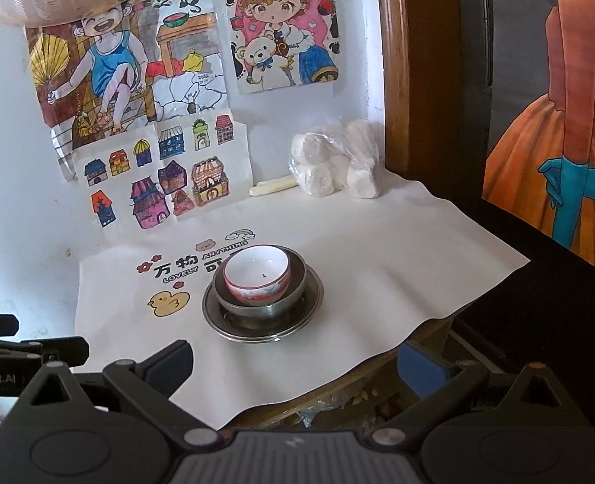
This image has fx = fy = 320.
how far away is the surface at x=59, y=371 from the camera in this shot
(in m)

approx. 0.065 m

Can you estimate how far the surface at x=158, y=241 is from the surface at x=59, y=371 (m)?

approx. 0.630 m

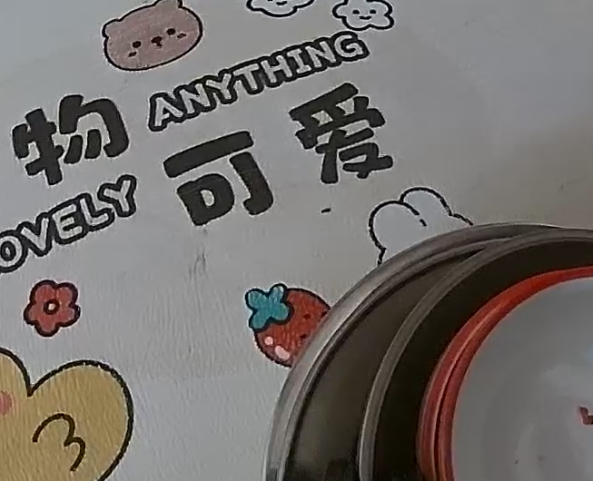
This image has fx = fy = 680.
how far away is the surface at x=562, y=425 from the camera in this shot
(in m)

approx. 0.158 m

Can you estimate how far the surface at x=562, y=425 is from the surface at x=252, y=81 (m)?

approx. 0.172 m

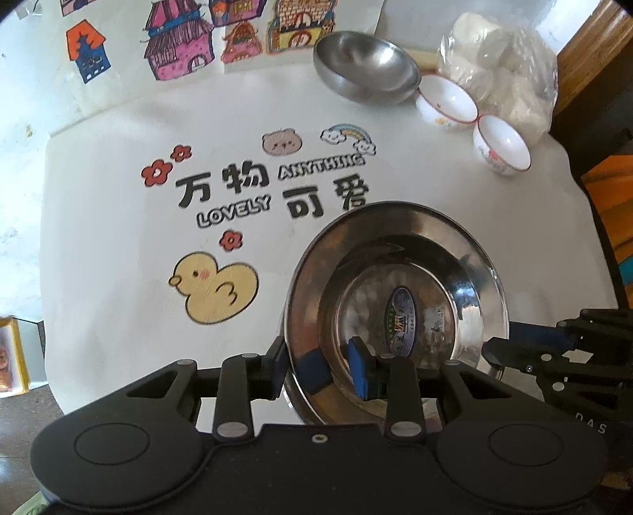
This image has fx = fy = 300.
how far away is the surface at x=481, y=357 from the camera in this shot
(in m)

approx. 0.176 m

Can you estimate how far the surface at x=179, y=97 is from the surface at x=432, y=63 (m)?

approx. 0.358 m

